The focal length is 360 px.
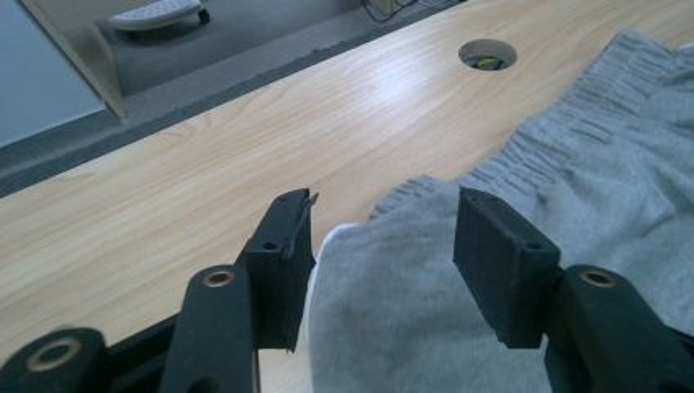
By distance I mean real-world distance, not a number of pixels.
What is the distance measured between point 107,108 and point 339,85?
1.278 m

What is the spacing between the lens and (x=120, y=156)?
0.282 meters

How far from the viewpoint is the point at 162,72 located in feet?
4.687

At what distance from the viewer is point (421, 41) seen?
0.333 metres

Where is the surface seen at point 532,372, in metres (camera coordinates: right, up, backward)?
(0.078, -0.075, -0.149)

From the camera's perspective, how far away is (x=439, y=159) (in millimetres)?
246

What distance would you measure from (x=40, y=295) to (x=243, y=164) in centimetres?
14.6

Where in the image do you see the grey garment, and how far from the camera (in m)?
(572, 164), 0.215 m

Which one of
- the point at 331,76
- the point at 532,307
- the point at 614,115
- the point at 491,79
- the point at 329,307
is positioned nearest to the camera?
the point at 532,307

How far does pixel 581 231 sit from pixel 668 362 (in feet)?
0.525

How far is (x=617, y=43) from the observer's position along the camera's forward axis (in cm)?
26.2

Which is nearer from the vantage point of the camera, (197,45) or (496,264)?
(496,264)

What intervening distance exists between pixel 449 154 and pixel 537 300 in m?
0.184

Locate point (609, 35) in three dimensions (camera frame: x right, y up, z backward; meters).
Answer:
(0.230, 0.142, -0.310)

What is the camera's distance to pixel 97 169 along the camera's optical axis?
0.903 feet

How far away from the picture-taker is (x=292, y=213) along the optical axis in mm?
90

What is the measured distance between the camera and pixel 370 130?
27.0 centimetres

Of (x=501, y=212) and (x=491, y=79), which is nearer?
(x=501, y=212)
